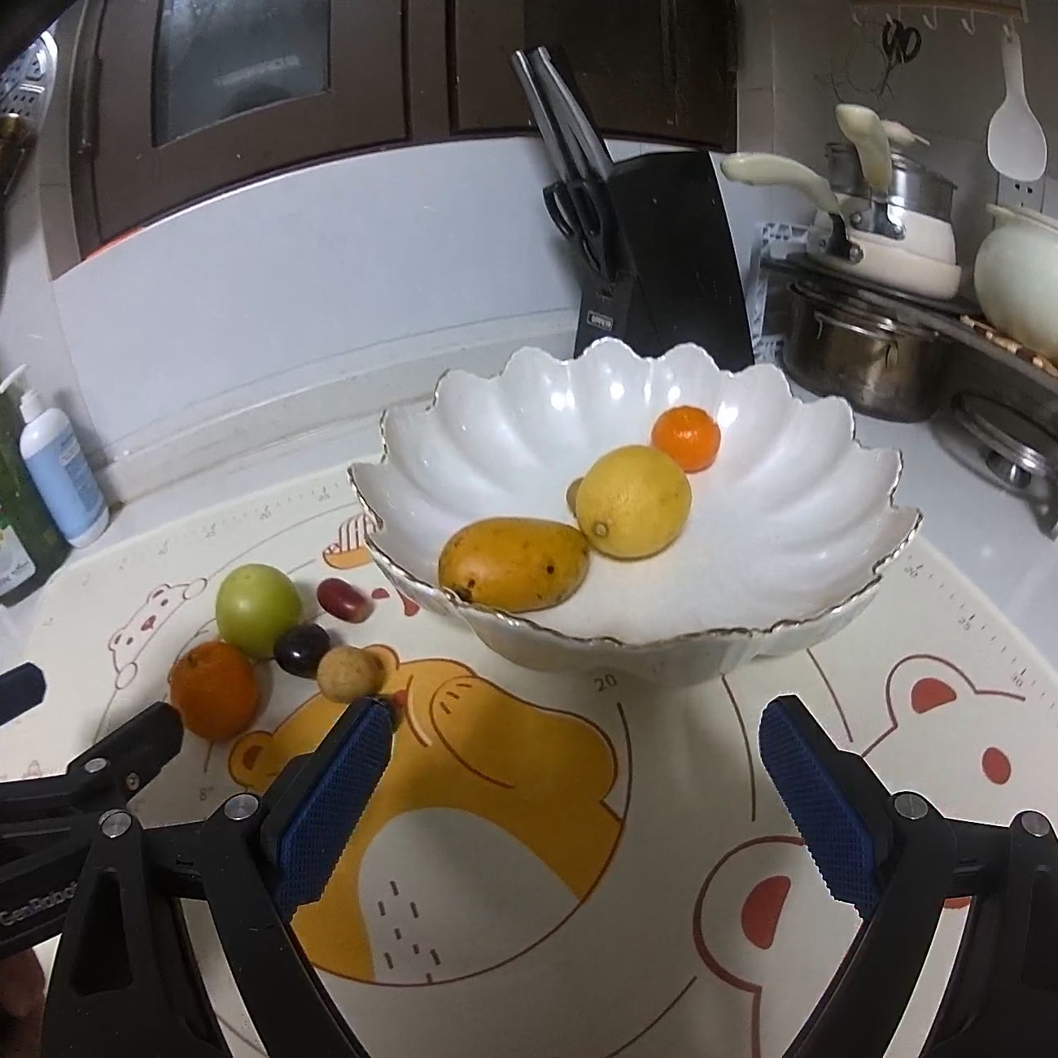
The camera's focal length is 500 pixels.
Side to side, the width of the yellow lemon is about 2 inches.
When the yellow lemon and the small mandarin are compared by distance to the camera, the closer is the yellow lemon.
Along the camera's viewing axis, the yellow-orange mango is 8 inches out.
